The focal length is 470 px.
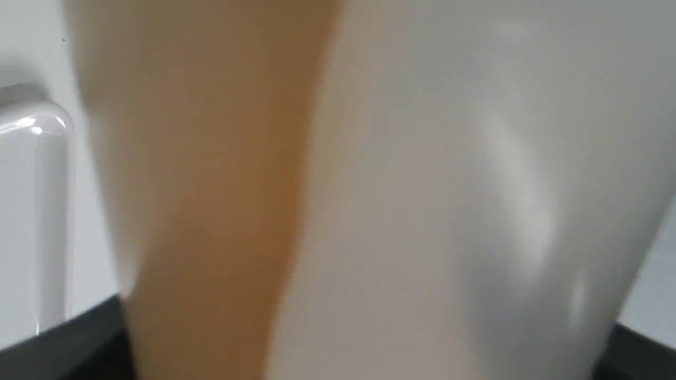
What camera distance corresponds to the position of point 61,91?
27.0cm

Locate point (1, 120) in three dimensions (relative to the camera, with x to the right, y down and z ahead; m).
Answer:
(-0.167, -0.029, 0.234)

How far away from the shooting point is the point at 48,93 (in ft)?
0.86

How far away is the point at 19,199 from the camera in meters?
0.27

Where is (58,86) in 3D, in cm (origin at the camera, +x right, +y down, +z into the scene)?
(-15.7, -5.2, 26.6)

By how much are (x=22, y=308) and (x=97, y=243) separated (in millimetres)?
74

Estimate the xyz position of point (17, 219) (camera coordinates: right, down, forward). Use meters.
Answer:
(-0.182, 0.023, 0.269)

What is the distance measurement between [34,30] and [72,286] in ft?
0.63

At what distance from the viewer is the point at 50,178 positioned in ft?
0.93

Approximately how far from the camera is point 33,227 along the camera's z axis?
0.28 meters

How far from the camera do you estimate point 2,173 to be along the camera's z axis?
24.6 cm

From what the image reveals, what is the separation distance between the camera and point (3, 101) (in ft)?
0.76

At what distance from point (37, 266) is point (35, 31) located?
14.8cm

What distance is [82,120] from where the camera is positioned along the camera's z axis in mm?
296

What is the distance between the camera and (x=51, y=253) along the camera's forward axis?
12.17 inches
